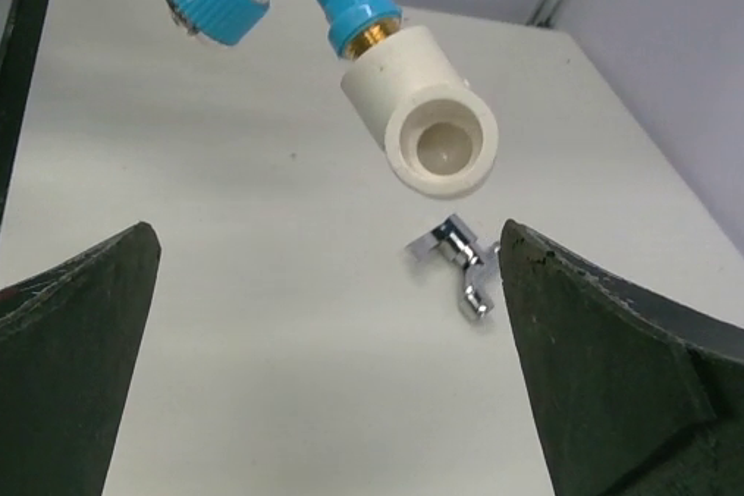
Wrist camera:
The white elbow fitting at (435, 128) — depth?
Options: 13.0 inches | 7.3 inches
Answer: 7.3 inches
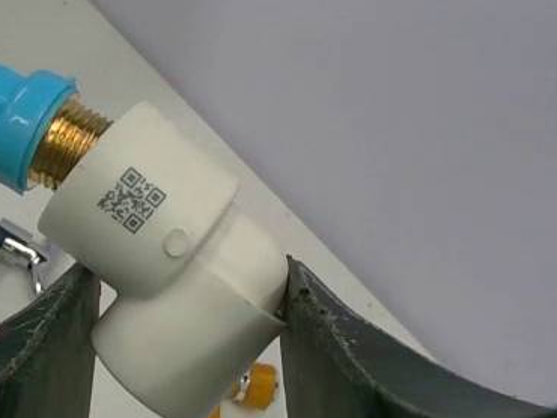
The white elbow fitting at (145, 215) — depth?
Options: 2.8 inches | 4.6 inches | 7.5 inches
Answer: 4.6 inches
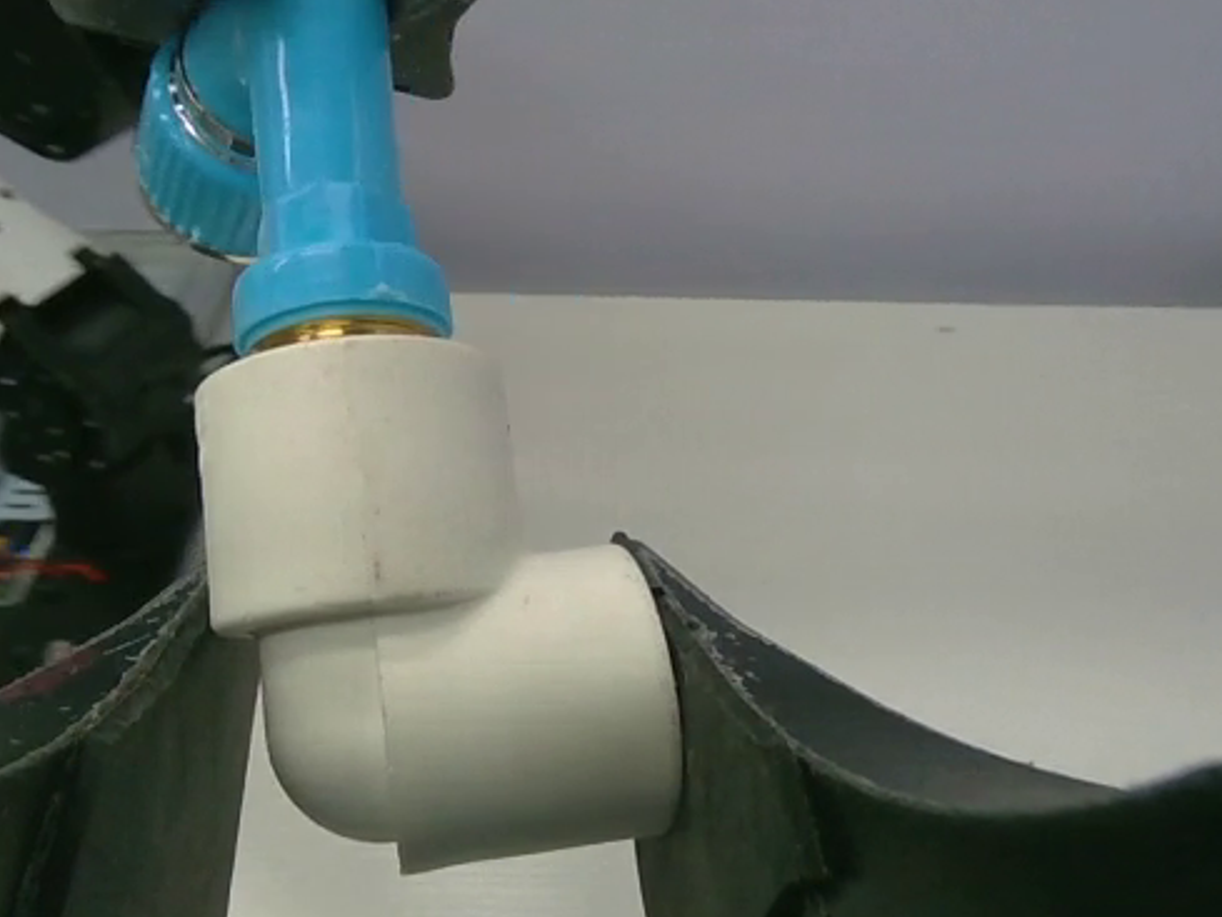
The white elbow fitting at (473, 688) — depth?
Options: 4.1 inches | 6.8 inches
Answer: 4.1 inches
